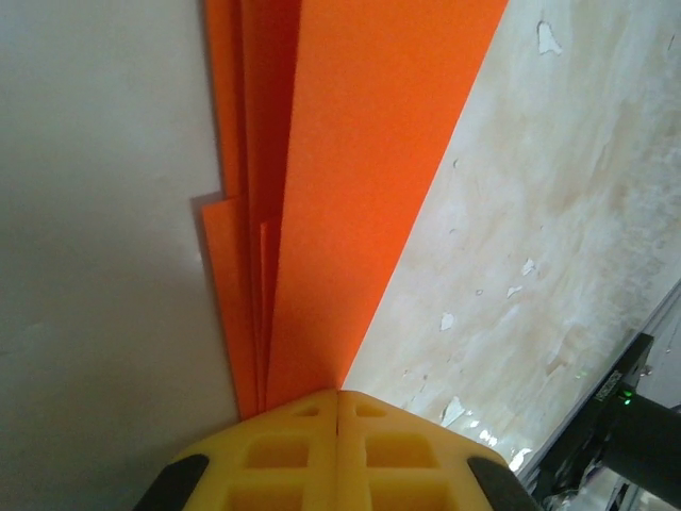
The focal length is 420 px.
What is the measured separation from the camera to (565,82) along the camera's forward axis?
122 mm

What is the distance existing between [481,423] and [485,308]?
5.9 centimetres

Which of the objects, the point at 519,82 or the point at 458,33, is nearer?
the point at 458,33

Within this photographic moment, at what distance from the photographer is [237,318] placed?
6.6 cm

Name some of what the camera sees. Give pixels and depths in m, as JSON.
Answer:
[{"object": "plane", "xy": [341, 160], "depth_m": 0.063}]

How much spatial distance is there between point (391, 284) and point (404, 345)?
21mm

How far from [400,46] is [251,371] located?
0.057 metres

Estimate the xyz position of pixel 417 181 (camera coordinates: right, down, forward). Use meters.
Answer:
(0.016, -0.014, 0.077)

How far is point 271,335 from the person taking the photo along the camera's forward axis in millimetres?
69

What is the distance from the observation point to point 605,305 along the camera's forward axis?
0.245 m

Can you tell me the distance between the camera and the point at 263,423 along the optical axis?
0.075 m

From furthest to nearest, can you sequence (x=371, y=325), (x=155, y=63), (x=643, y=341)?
(x=643, y=341) > (x=371, y=325) > (x=155, y=63)

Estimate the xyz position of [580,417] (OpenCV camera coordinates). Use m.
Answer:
(0.177, 0.114, 0.297)

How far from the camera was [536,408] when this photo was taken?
21.4cm

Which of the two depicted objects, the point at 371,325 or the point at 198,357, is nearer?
the point at 198,357

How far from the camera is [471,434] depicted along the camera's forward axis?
16.3 centimetres

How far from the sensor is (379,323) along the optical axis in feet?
0.319

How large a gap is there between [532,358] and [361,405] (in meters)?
0.129
